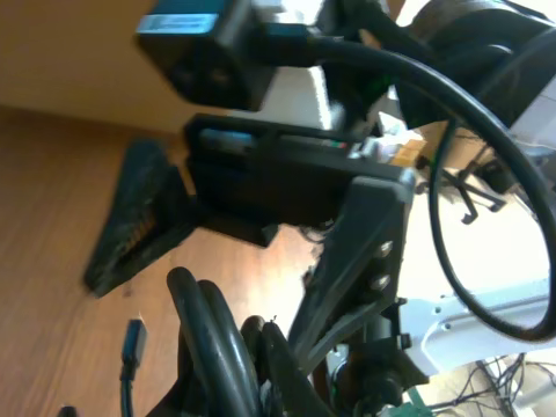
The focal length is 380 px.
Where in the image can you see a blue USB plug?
(133,339)

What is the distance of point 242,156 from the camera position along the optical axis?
0.18 m

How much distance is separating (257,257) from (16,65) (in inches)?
24.17

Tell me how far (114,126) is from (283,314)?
1.792 feet

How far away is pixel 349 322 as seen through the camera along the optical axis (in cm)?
15.2

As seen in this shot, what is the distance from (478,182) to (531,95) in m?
3.21

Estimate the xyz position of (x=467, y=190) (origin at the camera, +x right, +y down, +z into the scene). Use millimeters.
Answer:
(1368, -130, 2817)

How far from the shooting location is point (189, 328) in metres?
0.07

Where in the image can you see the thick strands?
[222, 349]

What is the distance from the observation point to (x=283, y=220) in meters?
0.19

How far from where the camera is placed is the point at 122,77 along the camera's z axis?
741 mm

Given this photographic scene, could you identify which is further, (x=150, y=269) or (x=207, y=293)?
(x=150, y=269)

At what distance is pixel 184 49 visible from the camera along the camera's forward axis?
0.424ft

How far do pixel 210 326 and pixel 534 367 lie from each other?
189.1cm

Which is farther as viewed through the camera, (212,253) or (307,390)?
(212,253)

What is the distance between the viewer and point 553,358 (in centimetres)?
151.8

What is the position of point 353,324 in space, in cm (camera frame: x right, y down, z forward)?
(3.1, 4.8, 15.6)

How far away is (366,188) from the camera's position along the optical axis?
0.14 meters

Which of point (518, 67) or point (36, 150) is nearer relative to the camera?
point (518, 67)
